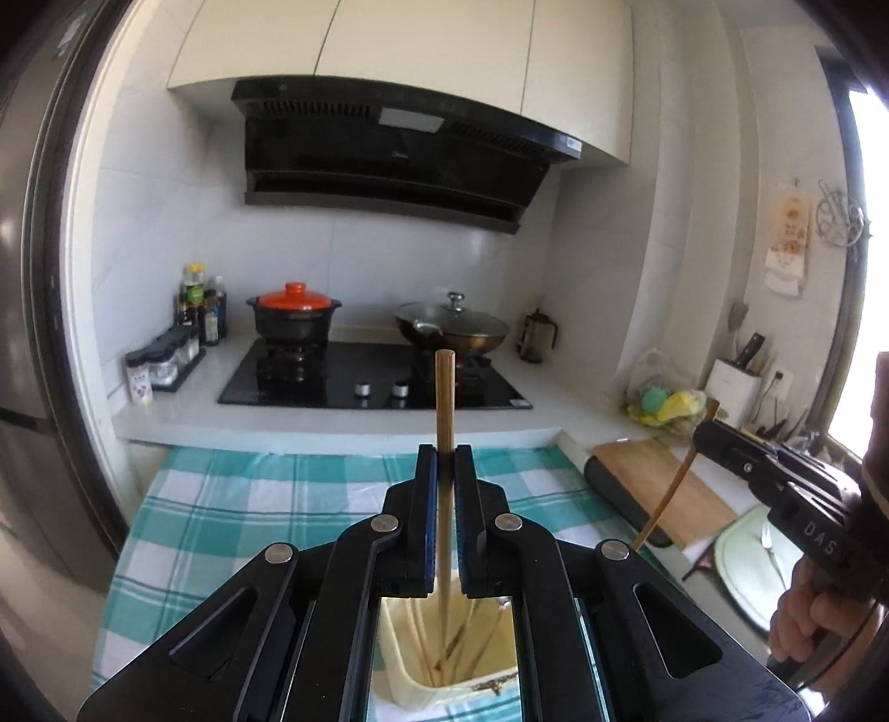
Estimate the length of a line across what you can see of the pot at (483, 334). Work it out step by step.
True span: about 29.8 cm
Opposite edges: (395, 314), (508, 330)
Span in the image = sqrt((508 - 395)^2 + (330 - 314)^2) = 114 px
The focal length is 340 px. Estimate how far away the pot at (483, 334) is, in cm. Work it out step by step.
Depth = focal length * true span / span in the image = 340 * 29.8 / 114 = 88.9 cm
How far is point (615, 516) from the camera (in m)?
0.571
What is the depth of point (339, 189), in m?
0.867
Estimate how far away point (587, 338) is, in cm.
100.9
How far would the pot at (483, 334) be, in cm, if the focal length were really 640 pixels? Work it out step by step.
Depth = focal length * true span / span in the image = 640 * 29.8 / 114 = 167.3 cm
